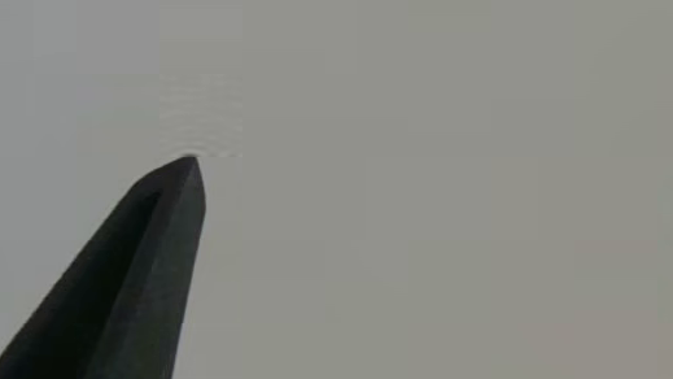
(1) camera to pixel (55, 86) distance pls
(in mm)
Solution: 288 mm
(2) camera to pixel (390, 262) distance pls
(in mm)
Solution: 230 mm
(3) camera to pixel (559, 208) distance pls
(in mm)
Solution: 231 mm
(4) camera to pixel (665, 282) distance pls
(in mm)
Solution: 213 mm
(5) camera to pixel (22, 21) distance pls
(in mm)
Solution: 309 mm
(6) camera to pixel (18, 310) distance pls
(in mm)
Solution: 240 mm
